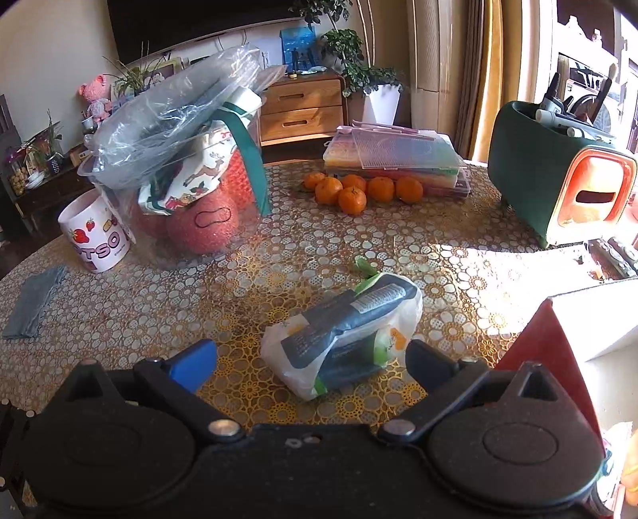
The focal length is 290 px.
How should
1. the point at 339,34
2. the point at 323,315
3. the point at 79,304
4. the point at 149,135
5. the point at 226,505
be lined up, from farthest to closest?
the point at 339,34 → the point at 79,304 → the point at 149,135 → the point at 323,315 → the point at 226,505

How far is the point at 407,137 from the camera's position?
0.40 metres

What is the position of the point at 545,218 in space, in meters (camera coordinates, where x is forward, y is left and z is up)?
(0.241, -0.248, 0.057)

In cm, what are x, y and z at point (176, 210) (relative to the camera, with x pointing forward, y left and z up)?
(28.6, 14.3, 6.5)

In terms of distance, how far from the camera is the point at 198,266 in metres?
0.32

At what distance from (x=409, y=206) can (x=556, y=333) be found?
282mm

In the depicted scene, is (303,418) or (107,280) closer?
(303,418)

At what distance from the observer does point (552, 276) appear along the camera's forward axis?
0.831 feet

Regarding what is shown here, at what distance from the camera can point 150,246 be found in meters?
0.33

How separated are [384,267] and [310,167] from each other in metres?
0.25

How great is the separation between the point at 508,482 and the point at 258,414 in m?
0.19

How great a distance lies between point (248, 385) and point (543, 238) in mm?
357

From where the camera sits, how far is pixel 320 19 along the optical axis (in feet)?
3.80

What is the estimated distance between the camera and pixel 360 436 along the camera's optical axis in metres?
0.06

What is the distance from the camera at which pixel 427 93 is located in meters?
1.24

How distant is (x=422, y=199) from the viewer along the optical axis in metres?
0.37

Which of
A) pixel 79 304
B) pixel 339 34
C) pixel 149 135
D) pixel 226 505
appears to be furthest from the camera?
pixel 339 34

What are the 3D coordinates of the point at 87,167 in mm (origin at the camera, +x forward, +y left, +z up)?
(249, 254, 119)

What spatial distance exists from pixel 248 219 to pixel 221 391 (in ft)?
0.72

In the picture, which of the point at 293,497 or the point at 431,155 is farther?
the point at 431,155

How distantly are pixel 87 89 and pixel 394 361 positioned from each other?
2.21 metres

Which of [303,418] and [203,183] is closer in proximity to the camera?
[303,418]

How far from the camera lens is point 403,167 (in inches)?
13.73
